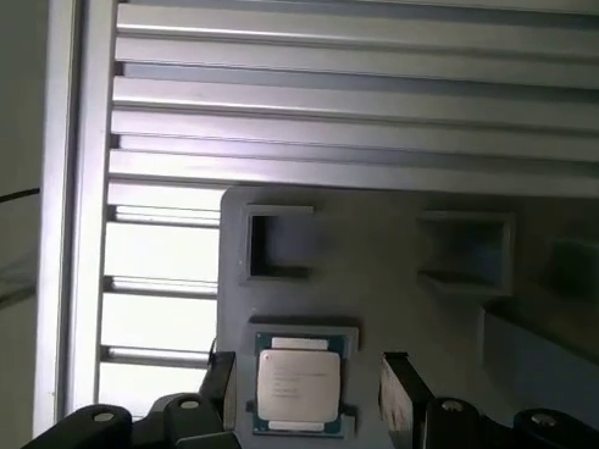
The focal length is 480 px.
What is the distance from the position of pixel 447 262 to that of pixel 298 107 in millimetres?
116

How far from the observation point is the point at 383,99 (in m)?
0.265

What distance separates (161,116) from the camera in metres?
0.260

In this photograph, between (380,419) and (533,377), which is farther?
(380,419)

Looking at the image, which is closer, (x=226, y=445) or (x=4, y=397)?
(x=226, y=445)

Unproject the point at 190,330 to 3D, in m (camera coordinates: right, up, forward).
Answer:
(-0.061, -0.059, 0.267)

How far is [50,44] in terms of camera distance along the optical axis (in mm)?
256

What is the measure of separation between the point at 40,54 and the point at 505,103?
3.599ft

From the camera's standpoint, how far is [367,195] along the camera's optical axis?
0.861ft

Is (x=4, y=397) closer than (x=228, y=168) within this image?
No

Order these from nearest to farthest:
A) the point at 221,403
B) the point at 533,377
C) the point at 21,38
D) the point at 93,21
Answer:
the point at 221,403
the point at 533,377
the point at 93,21
the point at 21,38

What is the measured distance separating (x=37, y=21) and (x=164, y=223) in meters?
1.046

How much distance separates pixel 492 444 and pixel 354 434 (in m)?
0.168

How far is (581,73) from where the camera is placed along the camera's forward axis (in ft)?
0.882

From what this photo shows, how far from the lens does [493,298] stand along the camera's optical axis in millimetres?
266

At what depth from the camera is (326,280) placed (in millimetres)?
262

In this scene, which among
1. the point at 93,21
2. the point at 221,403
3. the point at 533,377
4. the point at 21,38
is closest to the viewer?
the point at 221,403

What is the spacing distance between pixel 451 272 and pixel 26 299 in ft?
3.583

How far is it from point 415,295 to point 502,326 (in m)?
0.045

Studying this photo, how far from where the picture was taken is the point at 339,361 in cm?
25.2

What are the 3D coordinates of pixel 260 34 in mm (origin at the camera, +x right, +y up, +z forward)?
(-21, 103, 261)

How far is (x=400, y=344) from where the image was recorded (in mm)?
265

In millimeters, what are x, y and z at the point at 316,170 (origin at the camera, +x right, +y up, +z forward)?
(9, 30, 265)
